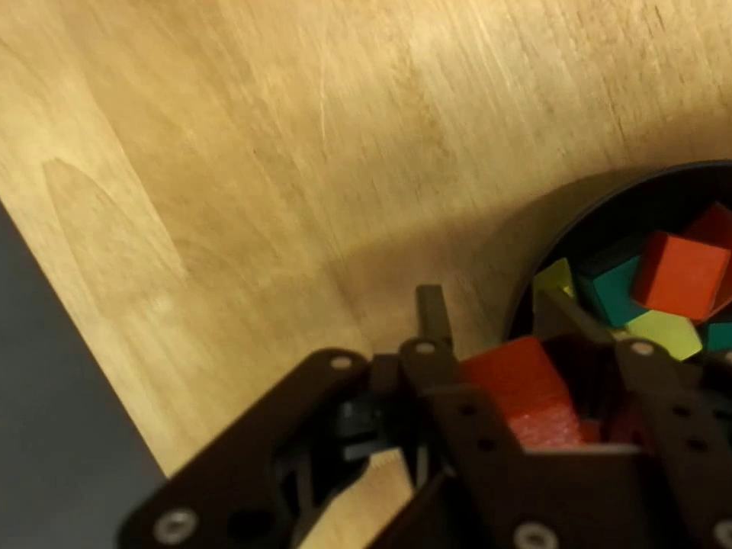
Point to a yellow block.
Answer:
(667, 333)

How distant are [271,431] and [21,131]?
0.888 ft

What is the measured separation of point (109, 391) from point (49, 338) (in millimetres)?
43

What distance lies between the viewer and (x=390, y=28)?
0.272 metres

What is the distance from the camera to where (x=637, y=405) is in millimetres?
95

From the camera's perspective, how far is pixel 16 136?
0.295 m

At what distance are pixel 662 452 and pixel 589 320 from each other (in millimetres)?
60

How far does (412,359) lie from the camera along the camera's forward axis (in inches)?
4.79

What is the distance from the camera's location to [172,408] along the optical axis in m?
0.323

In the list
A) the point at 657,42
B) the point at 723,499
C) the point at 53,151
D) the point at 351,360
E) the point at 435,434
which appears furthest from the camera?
the point at 53,151

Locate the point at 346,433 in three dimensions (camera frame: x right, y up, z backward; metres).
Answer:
(-0.004, -0.033, -0.117)

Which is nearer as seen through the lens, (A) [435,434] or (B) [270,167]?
(A) [435,434]

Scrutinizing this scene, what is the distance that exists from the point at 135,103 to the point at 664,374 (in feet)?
0.890

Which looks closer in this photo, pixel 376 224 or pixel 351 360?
pixel 351 360

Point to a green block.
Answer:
(615, 293)

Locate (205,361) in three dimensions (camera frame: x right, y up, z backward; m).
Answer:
(-0.088, -0.048, -0.315)

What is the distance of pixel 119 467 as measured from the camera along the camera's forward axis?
33.6 centimetres

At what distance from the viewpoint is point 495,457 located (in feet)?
0.274

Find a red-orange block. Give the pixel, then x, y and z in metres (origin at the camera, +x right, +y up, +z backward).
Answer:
(689, 277), at (0.138, -0.001, -0.231)

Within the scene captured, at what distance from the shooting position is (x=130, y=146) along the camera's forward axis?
0.960ft
